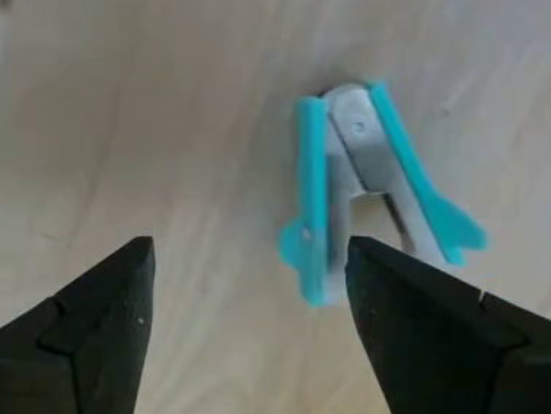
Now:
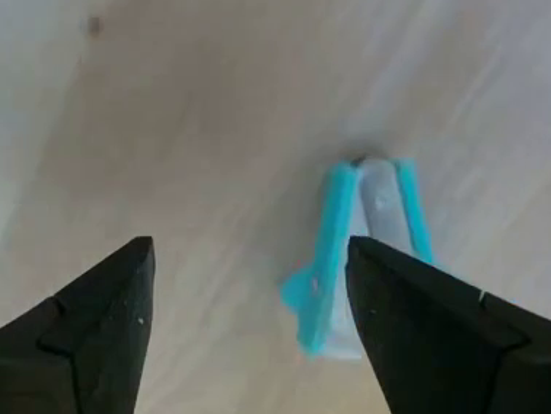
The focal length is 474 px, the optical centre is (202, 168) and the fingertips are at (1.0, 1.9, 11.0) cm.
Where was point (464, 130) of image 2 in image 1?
[437, 35]
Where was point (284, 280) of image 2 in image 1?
[278, 235]
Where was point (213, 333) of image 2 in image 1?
[213, 302]
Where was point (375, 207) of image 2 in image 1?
[352, 137]
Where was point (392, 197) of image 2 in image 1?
[369, 123]
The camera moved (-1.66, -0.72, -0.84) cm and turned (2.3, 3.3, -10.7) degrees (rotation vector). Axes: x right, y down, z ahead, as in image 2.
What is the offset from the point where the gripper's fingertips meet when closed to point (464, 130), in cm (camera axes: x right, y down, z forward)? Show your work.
Same point in image 1: (437, 35)
Lens distortion: small
Corrected for the turn = (437, 35) rotated by (-2.3, -3.3, 10.7) degrees = (420, 100)
Disparity in x = 420 − 464 = -44 px
Pixels from centre = 420 − 202 = 218 px
Depth = (focal length × move right − pixels from centre × move ahead) ÷ disparity = (474 × (-1.66) − 218 × (-0.84)) ÷ (-44) = (-786.84 − (-183.12)) ÷ (-44) = -603.72 ÷ (-44) = 13.7 cm
Right of the camera = (x − centre x) × depth ÷ focal length = (464 − 202) × 13.7 ÷ 474 = 7.6 cm
Down from the camera = (y − centre y) × depth ÷ focal length = (130 − 168) × 13.7 ÷ 474 = -1.1 cm
Offset = (right, down, depth) − fingertips = (7.6, -1.1, 13.7) − (1.0, 1.9, 11.0) = (6.6, -3.0, 2.7) cm
Between the fingers? no
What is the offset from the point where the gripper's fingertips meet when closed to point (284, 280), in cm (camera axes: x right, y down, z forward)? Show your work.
Same point in image 1: (278, 235)
Lens distortion: small
Corrected for the turn = (278, 235) rotated by (-2.3, -3.3, 10.7) degrees = (235, 264)
Disparity in x = 235 − 284 = -49 px
Pixels from centre = 235 − 202 = 33 px
Depth = (focal length × move right − pixels from centre × move ahead) ÷ disparity = (474 × (-1.66) − 33 × (-0.84)) ÷ (-49) = (-786.84 − (-27.72)) ÷ (-49) = -759.12 ÷ (-49) = 15.5 cm
Right of the camera = (x − centre x) × depth ÷ focal length = (284 − 202) × 15.5 ÷ 474 = 2.7 cm
Down from the camera = (y − centre y) × depth ÷ focal length = (280 − 168) × 15.5 ÷ 474 = 3.7 cm
Offset = (right, down, depth) − fingertips = (2.7, 3.7, 15.5) − (1.0, 1.9, 11.0) = (1.7, 1.8, 4.5) cm
Between the fingers? no
